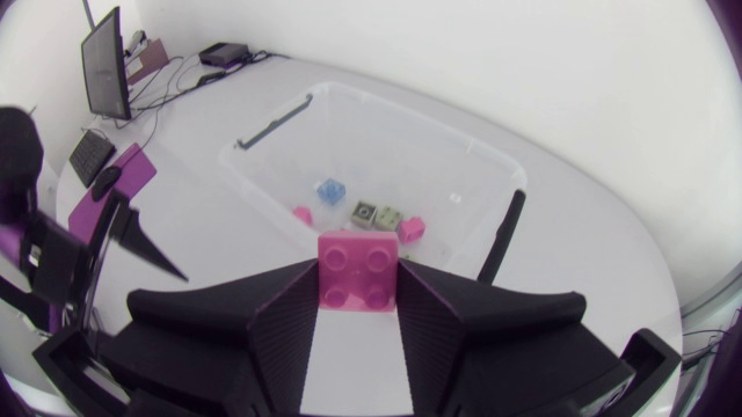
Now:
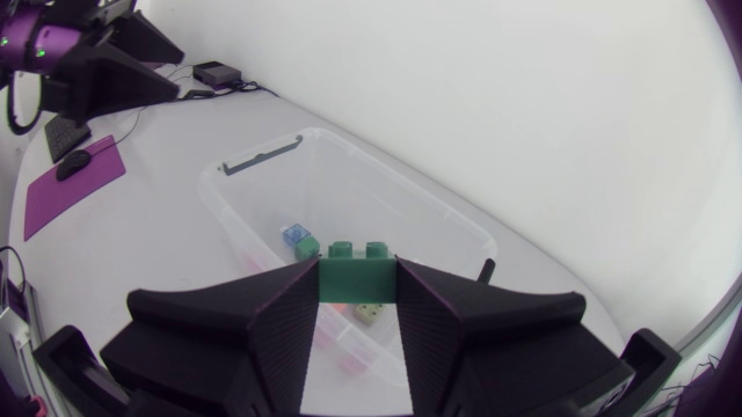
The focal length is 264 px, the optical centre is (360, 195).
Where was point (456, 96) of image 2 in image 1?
[466, 21]
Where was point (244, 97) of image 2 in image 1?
[256, 68]
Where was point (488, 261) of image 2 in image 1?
[517, 192]
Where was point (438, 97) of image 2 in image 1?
[449, 25]
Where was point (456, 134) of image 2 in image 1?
[475, 60]
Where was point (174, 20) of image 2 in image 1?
[167, 18]
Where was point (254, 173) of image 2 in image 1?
[272, 141]
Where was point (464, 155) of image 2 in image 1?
[488, 80]
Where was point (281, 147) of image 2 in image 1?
[292, 110]
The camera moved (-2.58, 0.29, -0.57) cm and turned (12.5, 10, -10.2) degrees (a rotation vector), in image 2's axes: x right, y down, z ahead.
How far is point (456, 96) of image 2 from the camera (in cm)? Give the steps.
In image 1: (466, 21)
Lens distortion: too large to triangulate
Estimated depth ≈ 53.5 cm
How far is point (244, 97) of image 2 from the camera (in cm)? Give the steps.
In image 1: (256, 68)
Lens distortion: too large to triangulate
Estimated depth ≈ 79.5 cm
